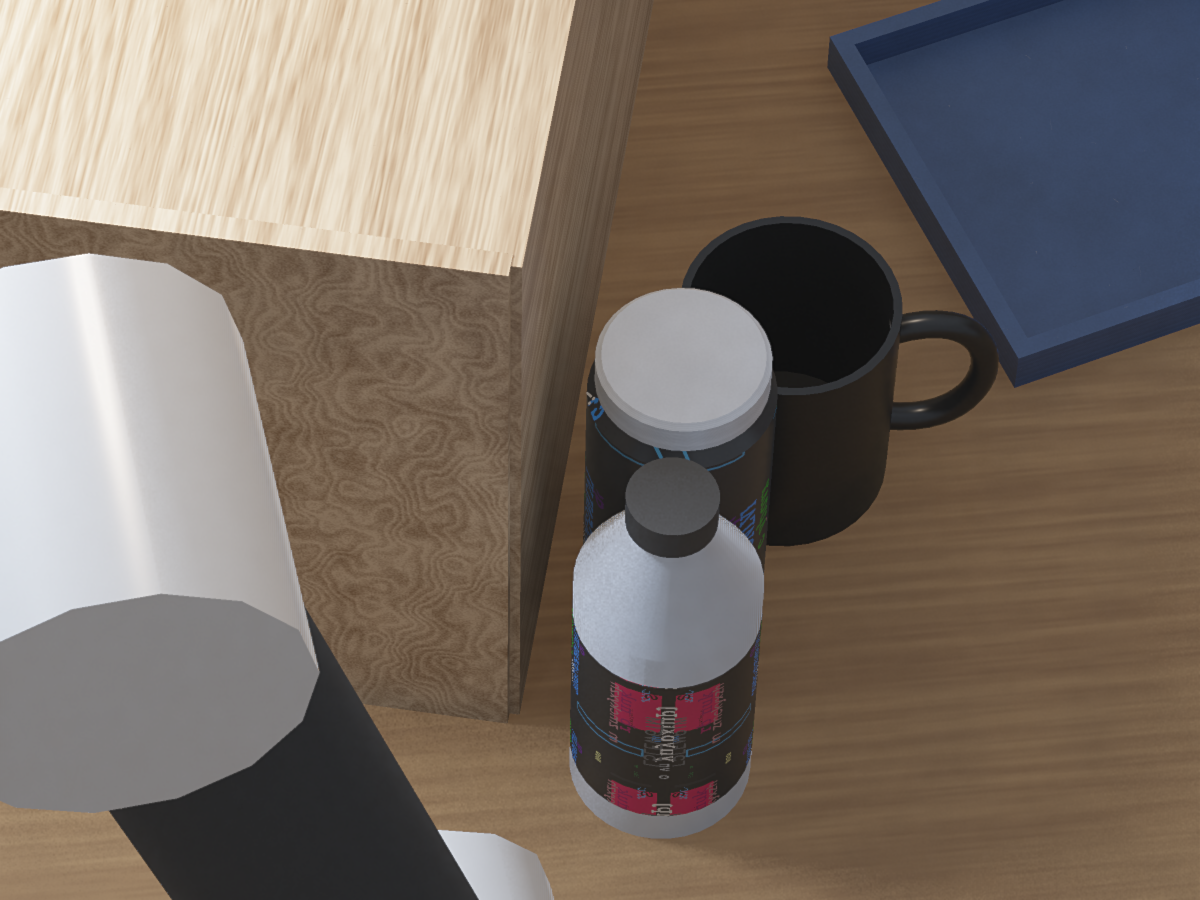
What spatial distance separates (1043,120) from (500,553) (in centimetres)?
34.8

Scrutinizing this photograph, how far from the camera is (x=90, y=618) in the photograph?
1.210 meters

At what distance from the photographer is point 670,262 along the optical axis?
1.861 metres

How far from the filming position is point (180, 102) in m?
1.572

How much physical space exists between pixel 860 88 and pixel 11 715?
72.0cm

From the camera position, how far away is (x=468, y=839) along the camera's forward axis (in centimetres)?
153.7

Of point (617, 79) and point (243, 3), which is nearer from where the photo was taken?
point (243, 3)

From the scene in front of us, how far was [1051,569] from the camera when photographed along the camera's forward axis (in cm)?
178.6

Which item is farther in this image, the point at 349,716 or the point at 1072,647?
the point at 1072,647

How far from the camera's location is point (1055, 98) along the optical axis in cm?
190.4

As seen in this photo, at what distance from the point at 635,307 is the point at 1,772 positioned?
1.519 feet

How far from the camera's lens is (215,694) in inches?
49.20

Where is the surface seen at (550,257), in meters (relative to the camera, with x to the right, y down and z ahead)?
(-0.016, -0.062, 1.631)

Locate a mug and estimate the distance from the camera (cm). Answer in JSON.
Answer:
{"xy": [828, 338], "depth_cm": 180.4}

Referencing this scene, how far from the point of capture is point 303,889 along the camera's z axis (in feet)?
4.492

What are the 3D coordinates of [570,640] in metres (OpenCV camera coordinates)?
(-0.010, 0.066, 1.765)

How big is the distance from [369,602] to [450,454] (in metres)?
0.097

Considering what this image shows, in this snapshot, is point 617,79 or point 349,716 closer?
point 349,716
